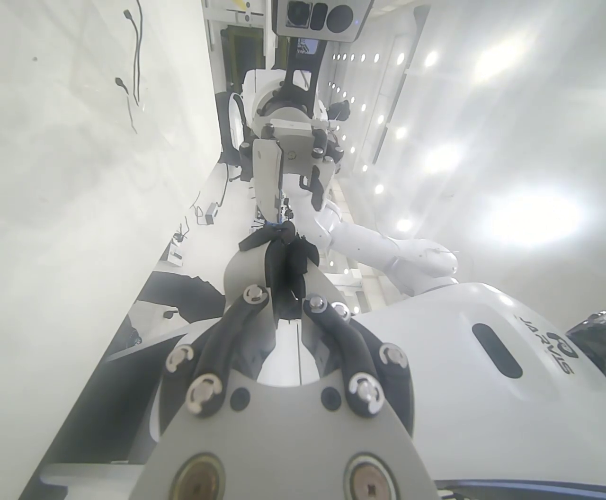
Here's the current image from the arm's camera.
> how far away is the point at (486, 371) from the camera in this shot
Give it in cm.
26.8 centimetres.
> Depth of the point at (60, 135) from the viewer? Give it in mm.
Approximately 176 millimetres.
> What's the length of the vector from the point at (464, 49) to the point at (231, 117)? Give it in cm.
~461.7 centimetres
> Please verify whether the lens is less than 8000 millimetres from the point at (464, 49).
Yes
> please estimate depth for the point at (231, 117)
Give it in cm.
Around 214.2 centimetres.
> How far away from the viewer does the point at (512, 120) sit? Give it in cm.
I'd estimate 325.0 centimetres.
